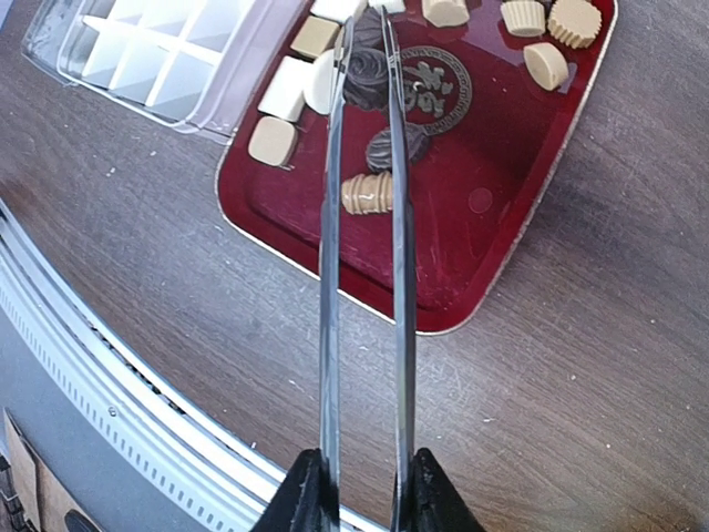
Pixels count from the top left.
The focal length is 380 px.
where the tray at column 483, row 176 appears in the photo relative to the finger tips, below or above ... Above
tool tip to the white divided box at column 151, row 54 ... 0.262m
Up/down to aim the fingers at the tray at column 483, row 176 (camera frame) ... Up
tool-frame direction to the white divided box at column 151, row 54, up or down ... Up
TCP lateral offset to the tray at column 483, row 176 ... Right 0.064m
